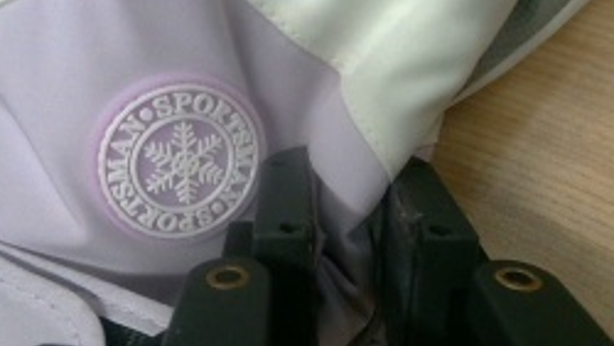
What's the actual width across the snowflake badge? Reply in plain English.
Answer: Best guess: 2.4cm.
